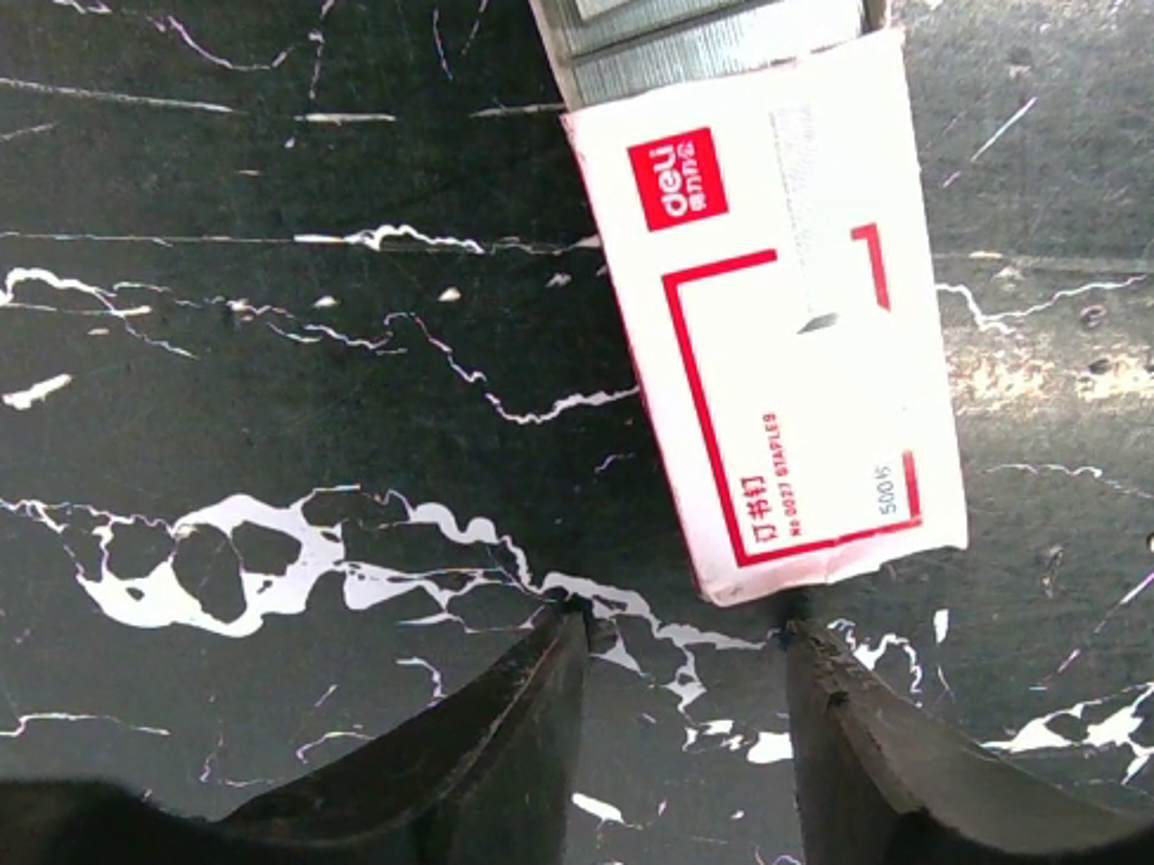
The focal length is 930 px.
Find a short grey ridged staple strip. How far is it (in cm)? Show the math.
Location: (821, 17)
Endpoints: (579, 92), (862, 5)
Size in pixels = √((862 - 579)² + (92 - 5)²) = 296 px
Physical size ≈ 3.3 cm
Depth = focal length · physical size / size in pixels = 930 · 3.3 / 296 = 10.4 cm
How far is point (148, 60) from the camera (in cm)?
11.2
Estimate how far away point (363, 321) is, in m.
0.127
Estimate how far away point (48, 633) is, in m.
0.151
